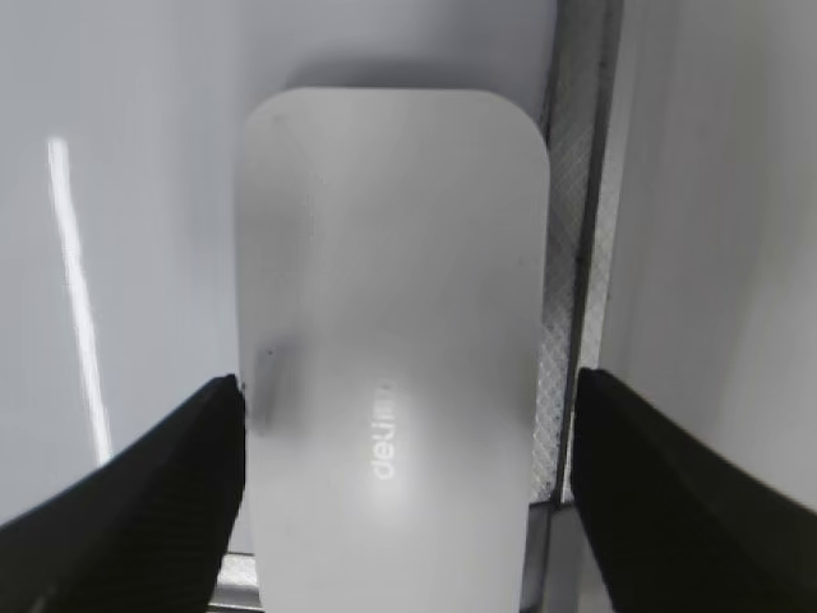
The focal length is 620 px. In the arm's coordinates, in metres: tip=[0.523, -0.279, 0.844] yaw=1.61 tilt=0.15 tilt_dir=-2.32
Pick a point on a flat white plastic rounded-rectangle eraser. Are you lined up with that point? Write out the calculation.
Flat white plastic rounded-rectangle eraser: pixel (389, 321)
Where the gripper would land: (407, 401)
Offset right in the image ~ -0.003 m
Offset up in the image ~ 0.016 m
Image right, in the arm's axes = (cos(yaw), sin(yaw)) = (cos(1.61), sin(1.61)) = (-0.039, 0.999)
Image up, in the arm's axes = (-sin(yaw), cos(yaw)) = (-0.999, -0.039)
Move = offset right * image right + offset up * image up = -0.003 * (-0.039, 0.999) + 0.016 * (-0.999, -0.039) = (-0.016, -0.004) m
New position = tip + move = (0.523, -0.279) + (-0.016, -0.004) = (0.507, -0.283) m
Length of the move = sqrt((-0.016)**2 + (-0.004)**2) = 0.016 m
Lined up (within 0.02 m)? 0.016 < 0.02, so yes
